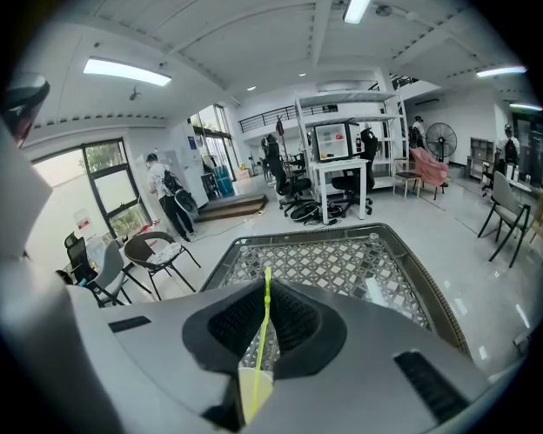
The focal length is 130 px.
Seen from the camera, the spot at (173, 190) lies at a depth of 185 cm.
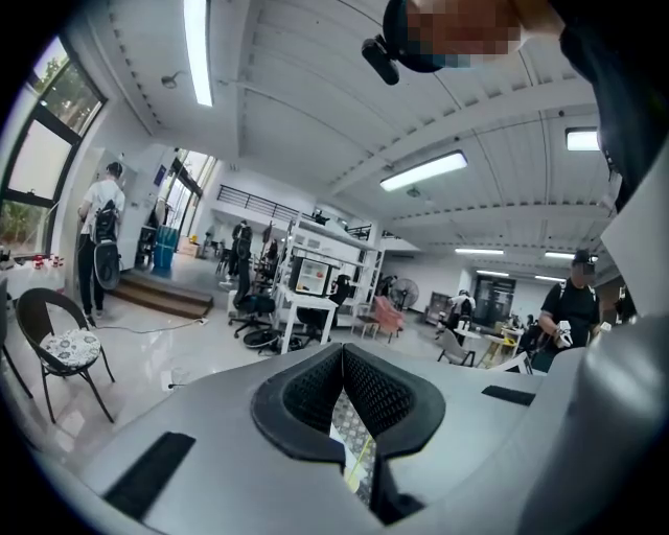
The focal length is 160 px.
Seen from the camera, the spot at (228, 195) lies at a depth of 516 cm.
